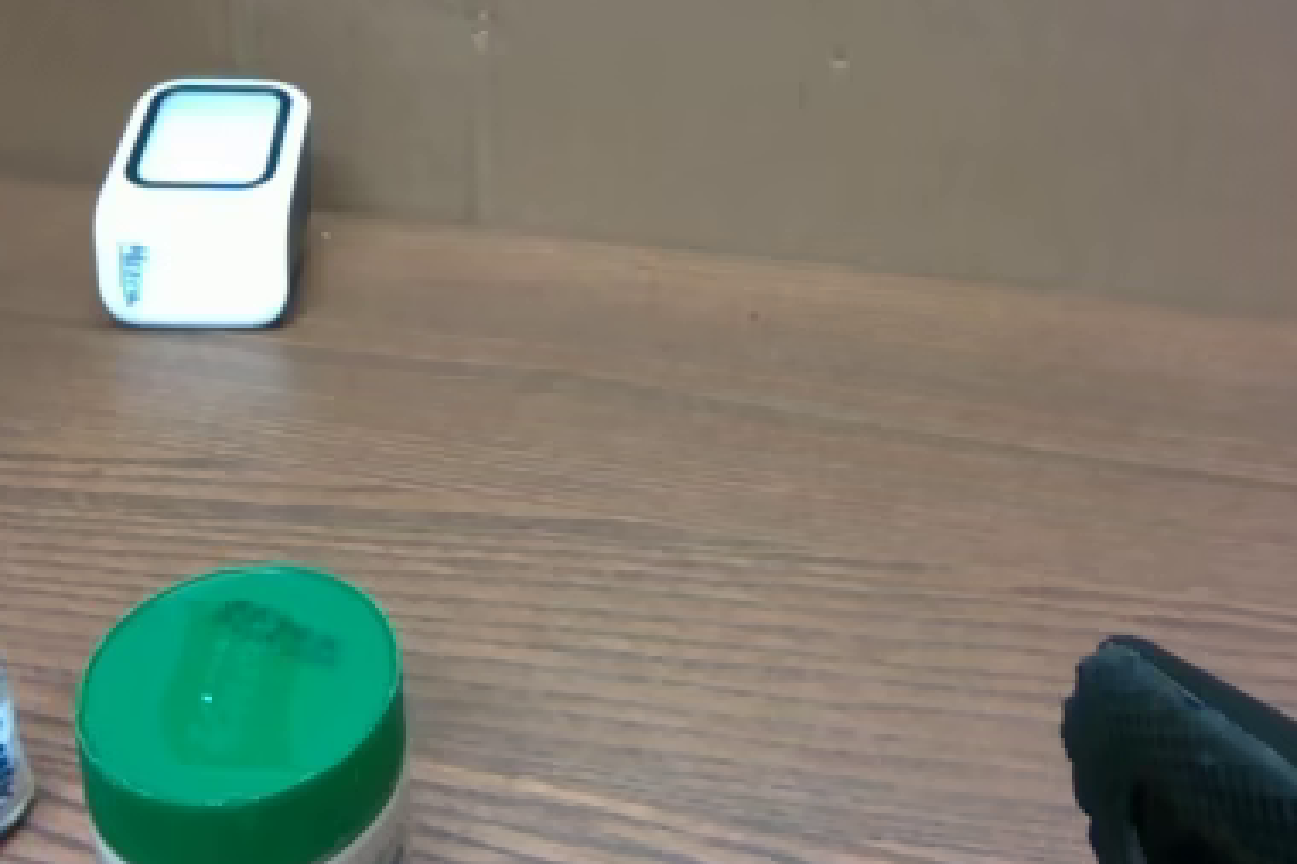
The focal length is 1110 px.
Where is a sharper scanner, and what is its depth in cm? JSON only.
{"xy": [203, 203], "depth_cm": 51.2}
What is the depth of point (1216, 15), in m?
0.534
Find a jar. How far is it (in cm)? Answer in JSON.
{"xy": [244, 718], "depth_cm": 21.2}
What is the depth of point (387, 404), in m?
0.478
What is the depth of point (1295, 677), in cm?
35.0
